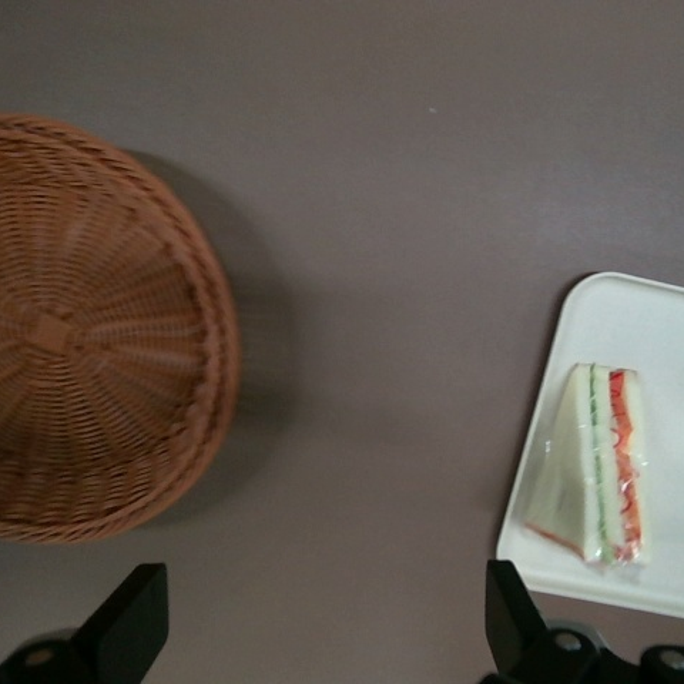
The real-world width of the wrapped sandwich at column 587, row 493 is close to 0.078 meters.
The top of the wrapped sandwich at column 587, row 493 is 0.102 meters above the tabletop.
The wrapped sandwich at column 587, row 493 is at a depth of 0.367 meters.
